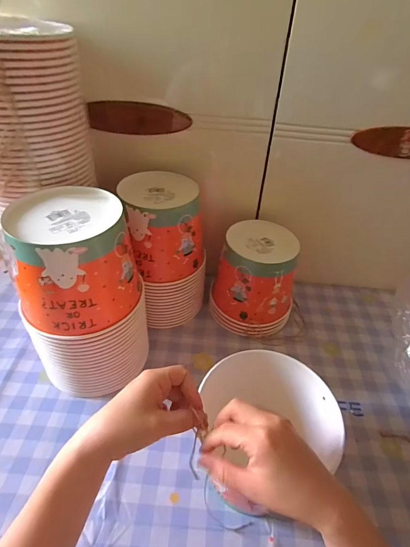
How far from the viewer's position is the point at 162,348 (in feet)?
1.862

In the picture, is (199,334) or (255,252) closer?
(255,252)

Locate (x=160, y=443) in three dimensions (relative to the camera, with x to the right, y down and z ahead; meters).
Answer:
(-0.061, 0.237, 0.458)

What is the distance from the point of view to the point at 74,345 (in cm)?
42.8

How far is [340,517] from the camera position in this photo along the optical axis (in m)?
0.252

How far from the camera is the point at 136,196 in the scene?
508mm

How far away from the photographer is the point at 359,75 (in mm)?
695

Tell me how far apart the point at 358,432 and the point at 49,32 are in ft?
2.165

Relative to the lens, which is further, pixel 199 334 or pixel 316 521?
pixel 199 334

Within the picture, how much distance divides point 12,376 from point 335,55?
2.932ft

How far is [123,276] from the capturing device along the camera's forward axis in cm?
41.2

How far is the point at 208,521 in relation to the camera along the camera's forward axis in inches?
15.55

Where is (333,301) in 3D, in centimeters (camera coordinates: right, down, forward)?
(27.6, 5.9, 68.7)

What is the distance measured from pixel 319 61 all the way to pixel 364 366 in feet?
2.165

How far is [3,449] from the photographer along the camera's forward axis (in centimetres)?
44.4

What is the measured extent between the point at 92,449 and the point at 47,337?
0.195m

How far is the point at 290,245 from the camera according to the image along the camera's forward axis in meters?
0.564

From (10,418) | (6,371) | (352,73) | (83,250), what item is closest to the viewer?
(83,250)

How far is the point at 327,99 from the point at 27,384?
32.87 inches

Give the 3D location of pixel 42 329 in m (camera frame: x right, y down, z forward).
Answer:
(-0.202, 0.069, 0.412)

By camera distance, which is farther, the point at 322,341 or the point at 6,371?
the point at 322,341

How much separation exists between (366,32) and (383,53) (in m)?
0.054

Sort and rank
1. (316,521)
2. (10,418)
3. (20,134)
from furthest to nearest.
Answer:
(10,418), (20,134), (316,521)
